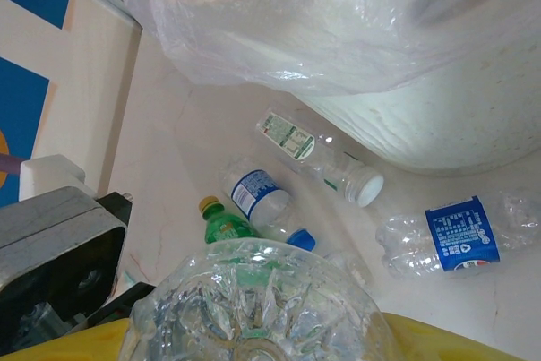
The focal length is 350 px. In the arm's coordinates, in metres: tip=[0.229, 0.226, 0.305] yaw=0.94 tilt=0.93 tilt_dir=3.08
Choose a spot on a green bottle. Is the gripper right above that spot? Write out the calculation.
Green bottle: at (223, 226)
Spot straight below the gripper: (443, 316)
Gap right in the image: about -0.221 m
Gap up in the image: about 0.104 m
Image right, in the arm's axes = (cos(yaw), sin(yaw)) = (cos(0.94), sin(0.94)) = (0.590, 0.808)
Image up, in the arm's axes = (-sin(yaw), cos(yaw)) = (-0.808, 0.590)
Move = gap right * image right + gap up * image up = -0.221 * (0.590, 0.808) + 0.104 * (-0.808, 0.590) = (-0.214, -0.117) m
Goal = tip + move = (0.229, 0.226) + (-0.214, -0.117) = (0.015, 0.109) m
Distance to move = sqrt((-0.214)^2 + (-0.117)^2) = 0.244 m
Lined up (within 0.02 m)? 0.244 >= 0.02, so no
